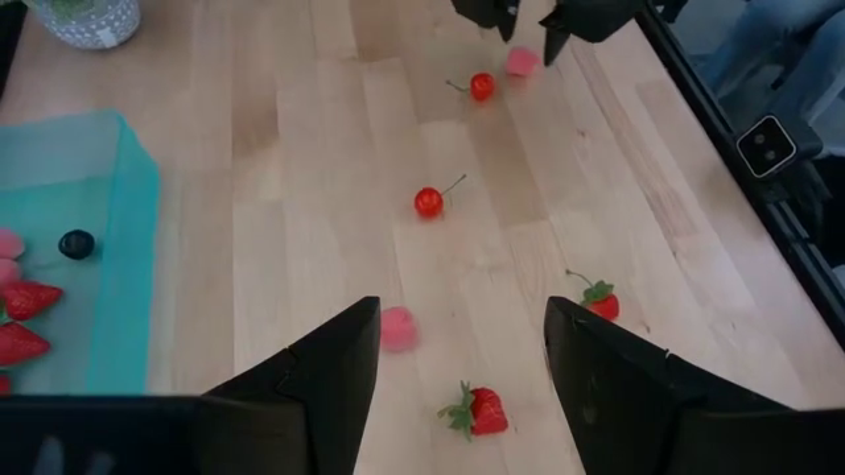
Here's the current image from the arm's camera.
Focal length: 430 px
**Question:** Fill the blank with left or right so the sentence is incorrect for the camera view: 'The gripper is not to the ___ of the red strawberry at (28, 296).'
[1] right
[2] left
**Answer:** [1] right

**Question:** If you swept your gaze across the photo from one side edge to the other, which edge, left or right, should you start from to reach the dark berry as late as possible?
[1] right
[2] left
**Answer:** [1] right

